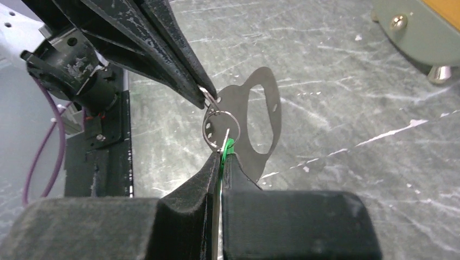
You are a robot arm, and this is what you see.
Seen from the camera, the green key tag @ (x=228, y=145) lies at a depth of 141 millimeters.
